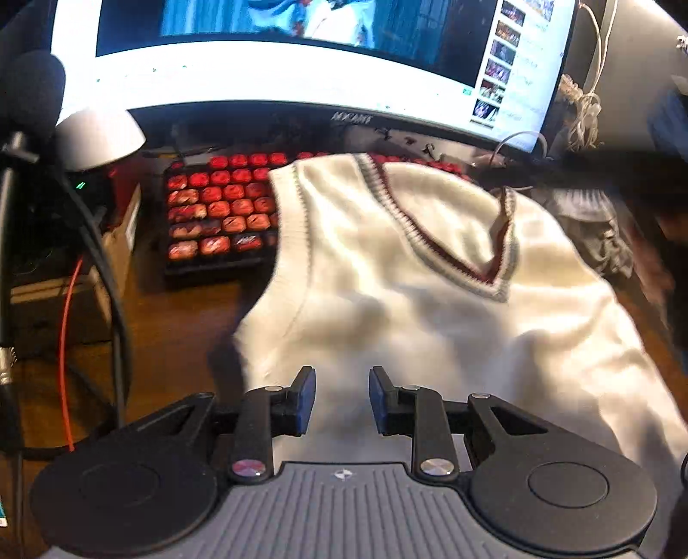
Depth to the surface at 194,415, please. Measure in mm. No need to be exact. Around 79 millimeters.
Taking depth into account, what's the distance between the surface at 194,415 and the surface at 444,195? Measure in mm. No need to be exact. ~297 millimeters
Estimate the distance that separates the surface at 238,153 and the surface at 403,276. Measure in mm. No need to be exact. It's about 198 millimeters.
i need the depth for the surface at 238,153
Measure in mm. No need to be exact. Maybe 281 millimeters.
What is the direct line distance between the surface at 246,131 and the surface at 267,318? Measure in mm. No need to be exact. They're about 218 millimeters apart.
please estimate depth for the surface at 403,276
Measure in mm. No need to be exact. The surface at 403,276 sits about 253 millimeters away.
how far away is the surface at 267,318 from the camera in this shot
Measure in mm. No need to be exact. I'd say 189 millimeters.
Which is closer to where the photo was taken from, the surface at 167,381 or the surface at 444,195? The surface at 167,381, by the look of it.
